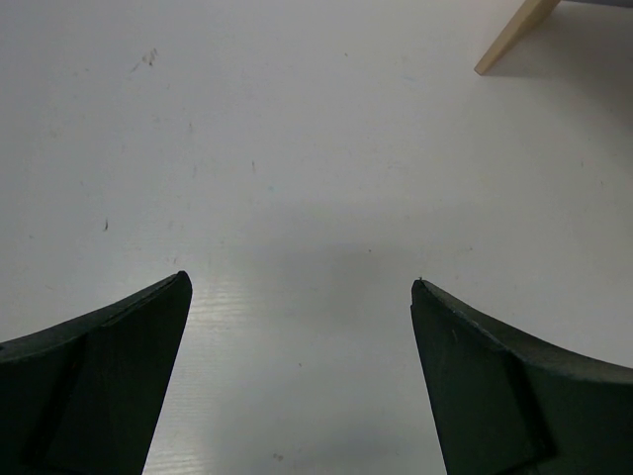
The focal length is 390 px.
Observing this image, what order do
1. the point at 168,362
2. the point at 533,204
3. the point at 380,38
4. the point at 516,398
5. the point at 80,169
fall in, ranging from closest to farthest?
the point at 516,398 < the point at 168,362 < the point at 80,169 < the point at 533,204 < the point at 380,38

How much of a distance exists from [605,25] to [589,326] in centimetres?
49.0

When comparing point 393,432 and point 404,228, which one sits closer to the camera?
point 393,432

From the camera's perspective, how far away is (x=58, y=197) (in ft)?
1.30

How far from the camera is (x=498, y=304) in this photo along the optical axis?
43.5cm

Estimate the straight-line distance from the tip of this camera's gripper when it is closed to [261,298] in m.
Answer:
0.26

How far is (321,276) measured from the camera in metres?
0.41

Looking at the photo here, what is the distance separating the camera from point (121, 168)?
0.41 metres

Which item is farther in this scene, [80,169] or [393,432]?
[80,169]

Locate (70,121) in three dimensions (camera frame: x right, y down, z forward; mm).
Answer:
(-269, -131, 422)

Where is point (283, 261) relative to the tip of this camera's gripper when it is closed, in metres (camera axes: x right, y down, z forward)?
(-0.028, 0.005, 0.262)

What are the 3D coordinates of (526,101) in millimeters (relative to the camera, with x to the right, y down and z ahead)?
(295, -193, 534)

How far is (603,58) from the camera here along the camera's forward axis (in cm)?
58.5

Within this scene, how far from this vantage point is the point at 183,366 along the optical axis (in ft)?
1.20

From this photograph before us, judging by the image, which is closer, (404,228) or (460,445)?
(460,445)

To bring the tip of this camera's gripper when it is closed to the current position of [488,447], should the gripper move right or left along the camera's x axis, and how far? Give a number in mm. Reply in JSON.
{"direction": "right", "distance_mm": 44}

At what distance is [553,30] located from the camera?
1.924ft

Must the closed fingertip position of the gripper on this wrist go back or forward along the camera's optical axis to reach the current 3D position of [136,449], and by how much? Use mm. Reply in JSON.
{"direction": "back", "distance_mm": 41}

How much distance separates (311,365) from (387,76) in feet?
1.23

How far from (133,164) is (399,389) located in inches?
14.45

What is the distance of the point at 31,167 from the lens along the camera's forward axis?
400 millimetres

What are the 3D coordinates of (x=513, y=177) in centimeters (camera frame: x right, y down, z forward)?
(25.4, -8.0, 49.2)

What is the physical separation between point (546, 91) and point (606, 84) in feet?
0.35

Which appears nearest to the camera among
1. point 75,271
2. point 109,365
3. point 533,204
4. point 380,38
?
point 109,365

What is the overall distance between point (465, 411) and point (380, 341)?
1.029 feet

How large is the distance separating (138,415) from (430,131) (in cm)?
47.2

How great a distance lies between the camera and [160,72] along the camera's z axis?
0.46m
